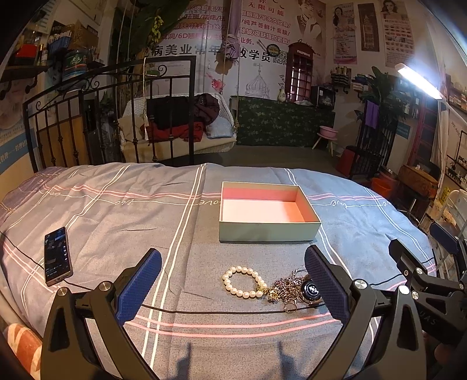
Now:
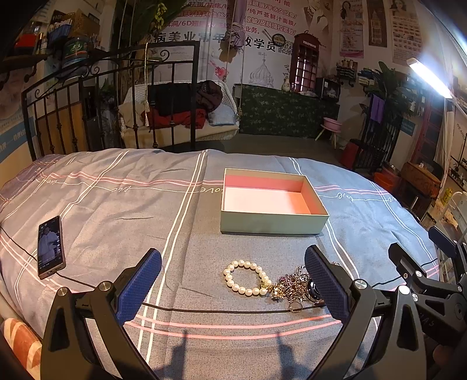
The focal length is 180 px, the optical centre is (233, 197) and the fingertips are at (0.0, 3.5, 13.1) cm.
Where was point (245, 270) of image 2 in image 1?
[243, 275]
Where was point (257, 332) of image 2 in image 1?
[254, 331]
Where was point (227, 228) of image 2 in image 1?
[225, 237]
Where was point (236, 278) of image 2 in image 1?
[234, 282]
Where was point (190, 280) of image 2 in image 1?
[192, 285]
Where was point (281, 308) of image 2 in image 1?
[277, 309]
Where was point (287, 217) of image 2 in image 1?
[282, 225]
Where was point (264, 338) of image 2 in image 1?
[261, 336]
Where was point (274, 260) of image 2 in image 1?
[270, 265]
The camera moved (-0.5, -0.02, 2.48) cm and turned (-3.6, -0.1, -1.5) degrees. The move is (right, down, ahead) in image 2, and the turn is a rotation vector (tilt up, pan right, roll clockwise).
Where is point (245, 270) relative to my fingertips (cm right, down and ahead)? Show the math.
In image 1: (243, 275)
Lens distortion: small
With the camera's turn undone = (243, 275) rotated by (3.6, 0.1, 1.5) degrees = (241, 262)
Parallax in y = 262 - 270 = -8 px, too small to triangulate
Estimated depth ~ 25.0 cm
Right of the camera ~ 1.8 cm
Down from the camera ~ 10.8 cm
Offset = (right, down, depth) - fingertips = (1.8, 10.8, 25.0) - (0.0, 3.5, 13.1) = (1.8, 7.3, 11.9) cm
Between the fingers? no
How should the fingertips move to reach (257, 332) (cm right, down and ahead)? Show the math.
In image 1: (254, 331)
Lens distortion: significant, but it mostly cancels in the depth
With the camera's turn undone = (254, 331) rotated by (3.6, 0.1, 1.5) degrees = (250, 315)
Parallax in y = 315 - 332 = -17 px
Pixels from centre = 315 - 197 = 118 px
Depth = (focal length * move down - pixels from centre * move ahead) / parallax = (180 * (-0.02) - 118 * 2.48) / (-17) = (-3.6 - 292.64) / (-17) = -296.24 / (-17) = 17.4 cm
Right of the camera ~ 3.0 cm
Down from the camera ~ 16.8 cm
Offset = (right, down, depth) - fingertips = (3.0, 16.8, 17.4) - (0.0, 3.5, 13.1) = (3.0, 13.3, 4.3) cm
Between the fingers? no
